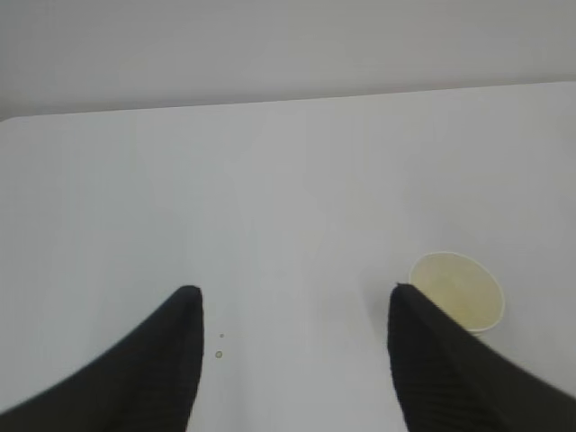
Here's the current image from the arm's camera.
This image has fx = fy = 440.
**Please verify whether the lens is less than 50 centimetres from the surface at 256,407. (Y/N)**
Y.

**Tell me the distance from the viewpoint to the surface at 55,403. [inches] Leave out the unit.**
2.6

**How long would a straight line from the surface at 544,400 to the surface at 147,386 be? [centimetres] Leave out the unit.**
6.4

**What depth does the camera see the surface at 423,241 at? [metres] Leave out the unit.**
0.481

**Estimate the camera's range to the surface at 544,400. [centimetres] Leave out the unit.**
6.8

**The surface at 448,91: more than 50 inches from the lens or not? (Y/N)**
N.

